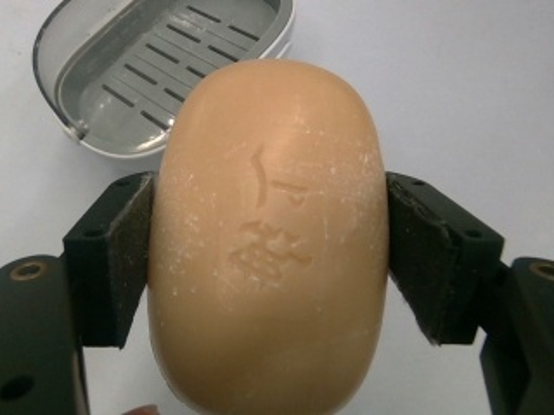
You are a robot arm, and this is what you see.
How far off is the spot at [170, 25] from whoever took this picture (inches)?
~7.7 in
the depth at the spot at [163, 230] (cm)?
~8.1 cm
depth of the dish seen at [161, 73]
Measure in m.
~0.185 m
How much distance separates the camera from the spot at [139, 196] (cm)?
~8.6 cm
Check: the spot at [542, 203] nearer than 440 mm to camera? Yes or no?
Yes
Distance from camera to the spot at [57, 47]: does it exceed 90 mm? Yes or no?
Yes
